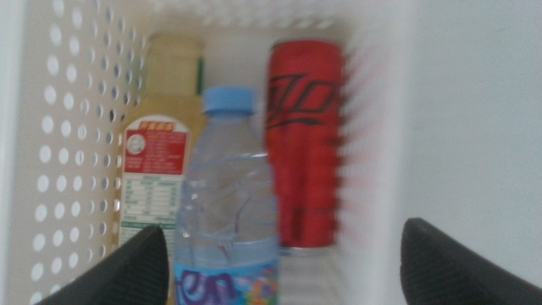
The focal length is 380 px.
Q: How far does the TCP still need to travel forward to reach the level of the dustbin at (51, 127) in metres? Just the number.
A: 0.093
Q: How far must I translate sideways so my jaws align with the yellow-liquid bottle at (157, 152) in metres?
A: left: 0.081
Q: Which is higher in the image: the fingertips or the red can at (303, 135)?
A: the red can at (303, 135)
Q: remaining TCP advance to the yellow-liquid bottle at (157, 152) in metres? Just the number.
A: 0.142
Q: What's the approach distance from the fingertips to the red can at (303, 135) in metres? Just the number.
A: 0.140
